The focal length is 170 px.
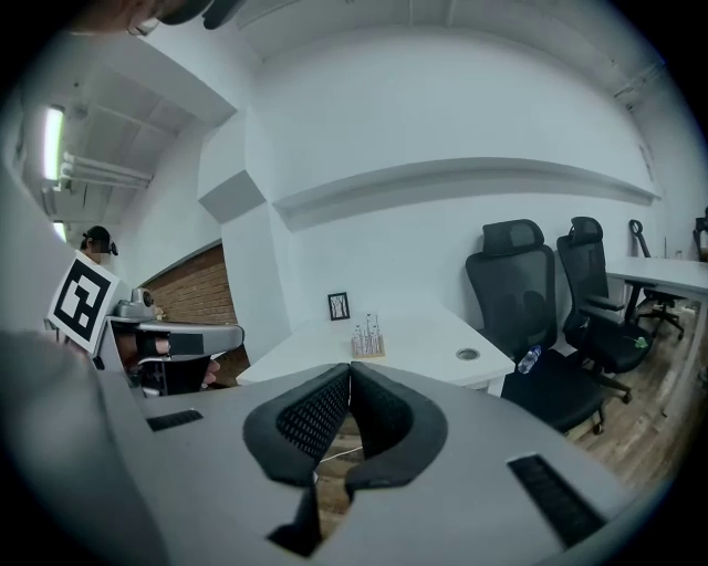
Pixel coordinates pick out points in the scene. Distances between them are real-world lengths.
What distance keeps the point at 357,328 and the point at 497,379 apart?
42.5cm

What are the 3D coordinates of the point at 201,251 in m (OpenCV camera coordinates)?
(-1.225, -0.219, 1.073)

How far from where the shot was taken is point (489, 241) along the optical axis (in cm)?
69.7

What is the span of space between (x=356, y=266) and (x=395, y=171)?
21.65 inches

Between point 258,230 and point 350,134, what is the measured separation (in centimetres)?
71.3

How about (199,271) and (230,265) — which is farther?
(199,271)

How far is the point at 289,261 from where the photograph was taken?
938 mm

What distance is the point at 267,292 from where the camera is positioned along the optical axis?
2.802 ft

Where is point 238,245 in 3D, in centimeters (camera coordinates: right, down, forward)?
(-68.2, -19.4, 87.1)

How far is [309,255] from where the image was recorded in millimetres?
994

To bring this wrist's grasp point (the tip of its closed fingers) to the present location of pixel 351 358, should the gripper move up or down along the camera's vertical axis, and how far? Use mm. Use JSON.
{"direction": "down", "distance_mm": 209}

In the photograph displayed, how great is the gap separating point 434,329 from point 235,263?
110.9 centimetres

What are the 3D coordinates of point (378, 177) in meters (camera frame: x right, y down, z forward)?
(0.135, -0.534, 0.800)

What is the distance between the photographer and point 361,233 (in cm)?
92.3

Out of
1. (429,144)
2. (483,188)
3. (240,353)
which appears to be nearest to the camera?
(429,144)

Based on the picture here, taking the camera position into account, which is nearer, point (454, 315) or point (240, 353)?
point (454, 315)

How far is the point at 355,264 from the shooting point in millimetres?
946

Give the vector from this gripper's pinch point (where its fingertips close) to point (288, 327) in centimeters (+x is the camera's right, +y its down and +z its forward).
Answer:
(-34.3, 21.2, 74.1)

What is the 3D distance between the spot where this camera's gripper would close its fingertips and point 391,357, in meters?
0.437

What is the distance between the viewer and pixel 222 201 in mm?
766

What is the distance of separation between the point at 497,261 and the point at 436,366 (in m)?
0.684

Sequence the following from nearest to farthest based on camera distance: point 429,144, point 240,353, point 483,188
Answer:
point 429,144 → point 483,188 → point 240,353

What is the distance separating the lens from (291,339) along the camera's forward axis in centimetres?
74.3

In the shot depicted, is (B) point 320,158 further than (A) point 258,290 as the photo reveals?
No

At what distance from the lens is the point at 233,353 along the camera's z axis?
121.8cm

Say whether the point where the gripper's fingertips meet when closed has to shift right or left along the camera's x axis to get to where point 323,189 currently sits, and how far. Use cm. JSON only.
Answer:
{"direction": "left", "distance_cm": 15.3}

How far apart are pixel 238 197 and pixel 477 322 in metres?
1.536
